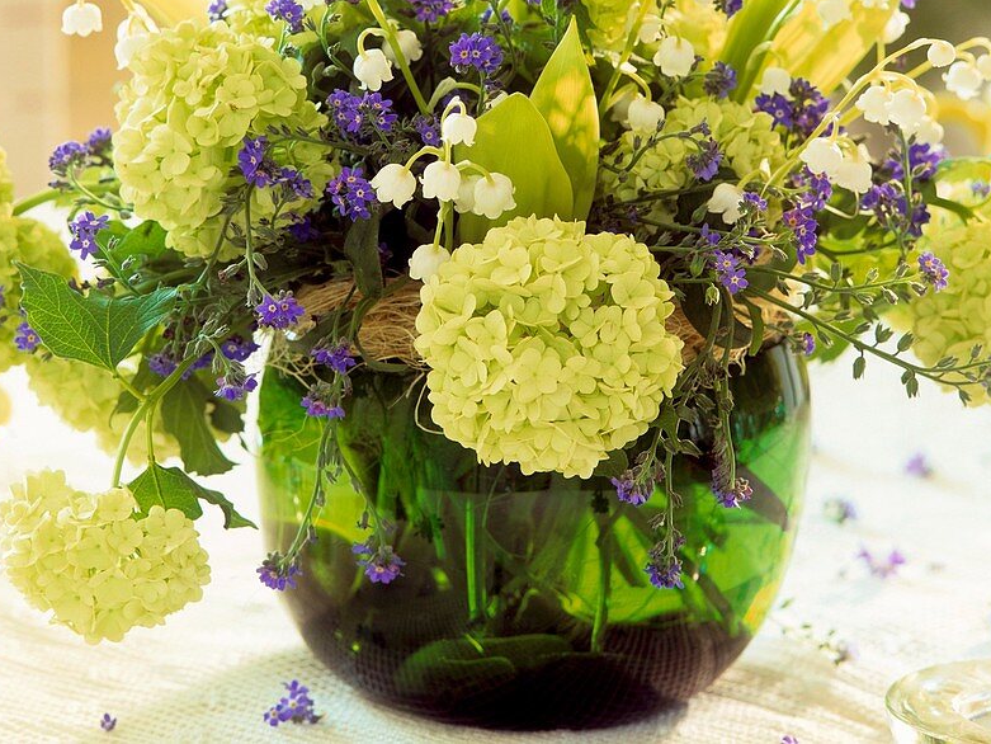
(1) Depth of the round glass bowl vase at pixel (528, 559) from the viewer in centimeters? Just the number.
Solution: 84.2
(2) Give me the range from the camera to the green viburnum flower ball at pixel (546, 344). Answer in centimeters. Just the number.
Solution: 77.9
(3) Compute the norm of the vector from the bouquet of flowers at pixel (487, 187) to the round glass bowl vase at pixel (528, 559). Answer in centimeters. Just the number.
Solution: 11.5
